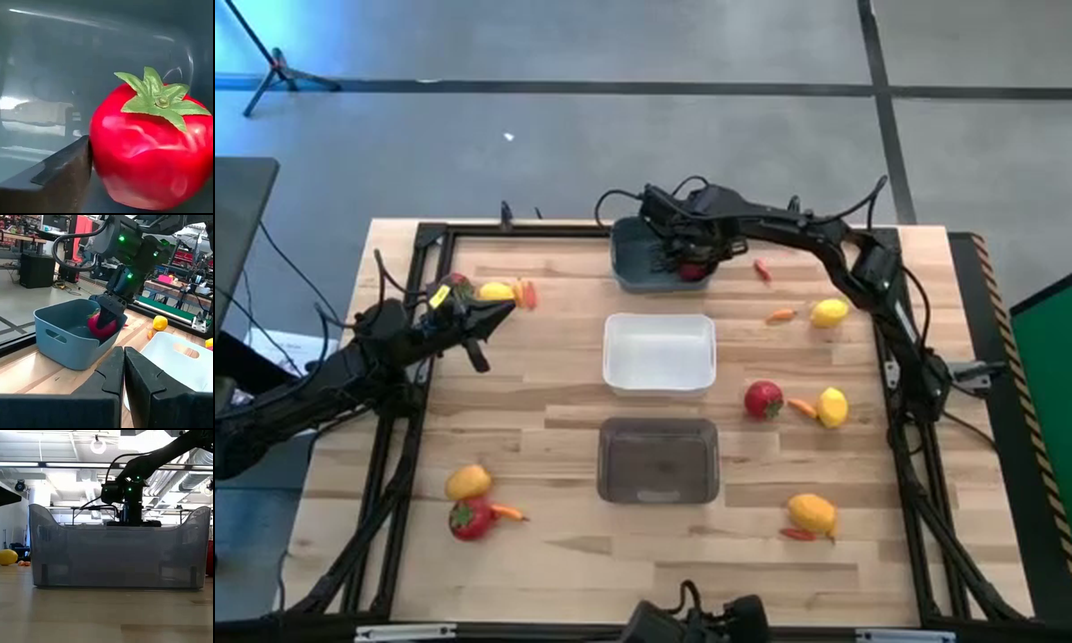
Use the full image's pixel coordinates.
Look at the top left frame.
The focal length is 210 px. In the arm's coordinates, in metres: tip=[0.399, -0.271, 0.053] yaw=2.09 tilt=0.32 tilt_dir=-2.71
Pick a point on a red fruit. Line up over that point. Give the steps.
Red fruit: pixel (151, 146)
Going straight down, the gripper lands at: (156, 143)
Error right in the picture ≈ -0.005 m
Error up in the picture ≈ 0.003 m
Picture right, in the arm's axes = (cos(yaw), sin(yaw)) = (cos(2.09), sin(2.09)) = (-0.496, 0.868)
Picture up, in the arm's axes = (-sin(yaw), cos(yaw)) = (-0.868, -0.496)
Move = error right × picture right + error up × picture up = -0.005 × (-0.496, 0.868) + 0.003 × (-0.868, -0.496) = (0.000, -0.006) m
New position = tip + move = (0.399, -0.271) + (0.000, -0.006) = (0.399, -0.277) m
Distance to move = √(0.000² + (-0.006)²) = 0.006 m
Lined up to begin with (within 0.02 m)? 0.006 < 0.02, so yes
